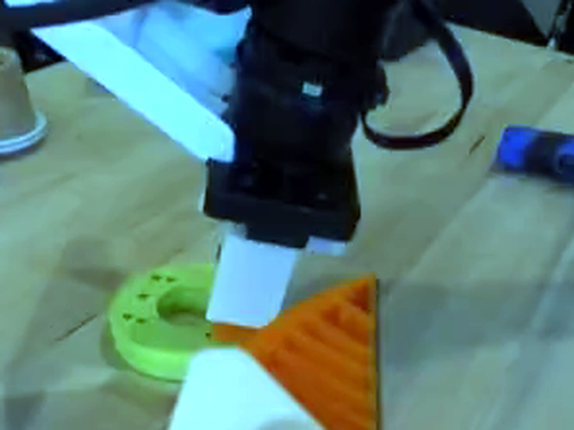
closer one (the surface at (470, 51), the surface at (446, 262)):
The surface at (446, 262).
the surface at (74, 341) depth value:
0.416 m.
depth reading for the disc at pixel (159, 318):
0.407 m.
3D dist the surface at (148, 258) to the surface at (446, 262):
0.207 m.
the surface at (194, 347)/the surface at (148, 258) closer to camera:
The surface at (194, 347).
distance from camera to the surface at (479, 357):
0.414 m.
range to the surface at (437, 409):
0.378 m.
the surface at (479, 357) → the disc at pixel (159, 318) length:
0.190 m.
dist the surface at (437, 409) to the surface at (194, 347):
0.137 m.
